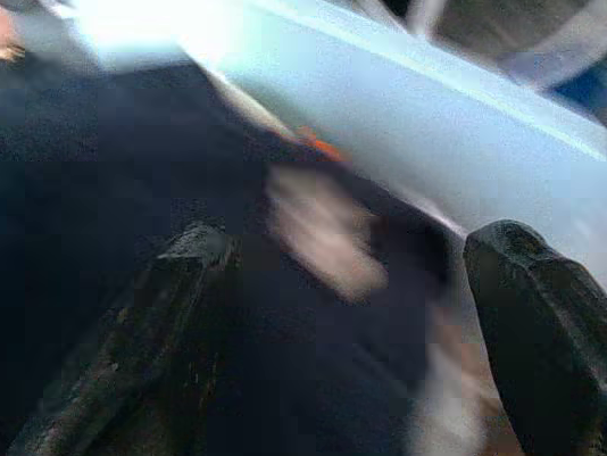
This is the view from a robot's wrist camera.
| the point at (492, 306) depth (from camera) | 3.4 inches |
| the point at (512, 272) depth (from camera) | 3.0 inches |
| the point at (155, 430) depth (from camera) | 2.4 inches |
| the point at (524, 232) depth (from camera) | 3.5 inches |
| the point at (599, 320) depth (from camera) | 2.4 inches |
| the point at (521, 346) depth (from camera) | 2.9 inches |
